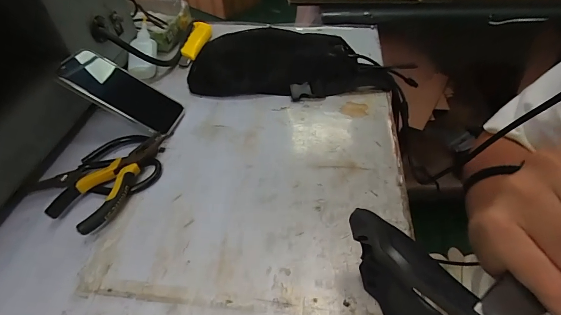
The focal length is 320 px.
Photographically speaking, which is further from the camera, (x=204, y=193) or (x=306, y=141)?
(x=306, y=141)

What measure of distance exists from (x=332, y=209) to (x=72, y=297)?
0.282 m

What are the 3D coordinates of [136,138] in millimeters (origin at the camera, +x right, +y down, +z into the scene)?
(-206, -28, 464)

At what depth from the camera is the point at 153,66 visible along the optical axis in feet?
1.916

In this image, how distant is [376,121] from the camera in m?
0.482

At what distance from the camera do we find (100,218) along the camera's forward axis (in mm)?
358

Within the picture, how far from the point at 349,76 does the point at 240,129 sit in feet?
0.694

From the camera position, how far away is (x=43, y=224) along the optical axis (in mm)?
379

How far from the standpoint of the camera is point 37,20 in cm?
41.9

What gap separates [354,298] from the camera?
308 mm

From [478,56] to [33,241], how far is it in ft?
3.107

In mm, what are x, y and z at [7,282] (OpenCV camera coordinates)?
(-281, 129, 334)

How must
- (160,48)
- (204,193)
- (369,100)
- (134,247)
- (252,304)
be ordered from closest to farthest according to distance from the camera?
(252,304), (134,247), (204,193), (369,100), (160,48)

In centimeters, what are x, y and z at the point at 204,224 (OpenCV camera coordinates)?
(-8.6, 7.6, 36.8)

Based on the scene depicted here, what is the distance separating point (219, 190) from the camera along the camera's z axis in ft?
1.324

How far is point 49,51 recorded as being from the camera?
444mm

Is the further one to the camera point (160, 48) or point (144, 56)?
point (160, 48)

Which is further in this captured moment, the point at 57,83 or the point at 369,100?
the point at 369,100

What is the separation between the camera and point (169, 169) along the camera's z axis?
430mm

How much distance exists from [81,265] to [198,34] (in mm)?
501

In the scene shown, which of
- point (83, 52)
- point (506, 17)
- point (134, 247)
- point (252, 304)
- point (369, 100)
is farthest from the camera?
point (506, 17)

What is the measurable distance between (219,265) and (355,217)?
0.154 m

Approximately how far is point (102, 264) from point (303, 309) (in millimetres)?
213
